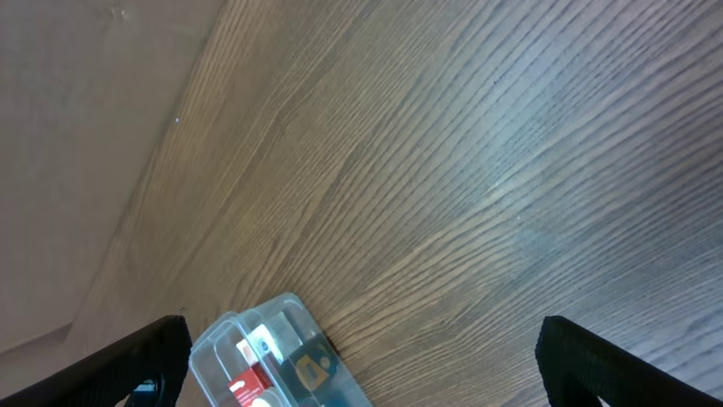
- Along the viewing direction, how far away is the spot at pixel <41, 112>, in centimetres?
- 42.3 cm
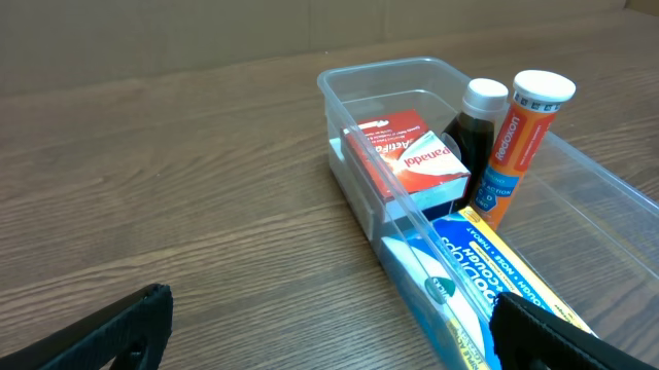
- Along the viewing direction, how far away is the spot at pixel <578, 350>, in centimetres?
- 6.3 cm
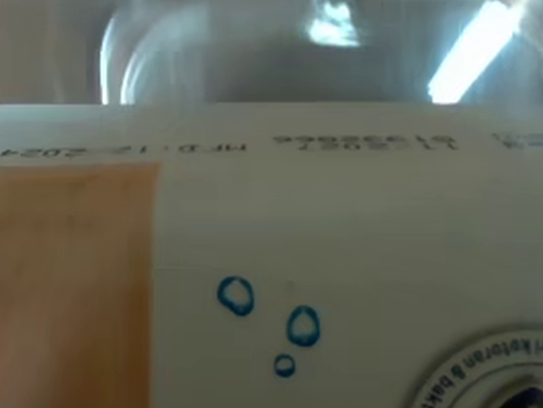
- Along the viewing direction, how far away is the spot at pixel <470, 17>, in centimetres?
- 14.8 cm
